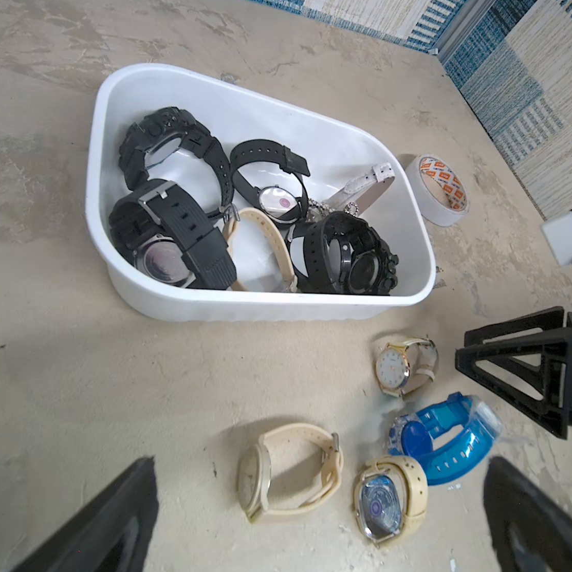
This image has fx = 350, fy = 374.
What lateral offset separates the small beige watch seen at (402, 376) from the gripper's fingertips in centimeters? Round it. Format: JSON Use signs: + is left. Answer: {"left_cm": -6}
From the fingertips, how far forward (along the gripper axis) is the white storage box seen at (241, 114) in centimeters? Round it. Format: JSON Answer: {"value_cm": 23}
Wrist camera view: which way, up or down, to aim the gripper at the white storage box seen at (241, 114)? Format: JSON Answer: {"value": "up"}
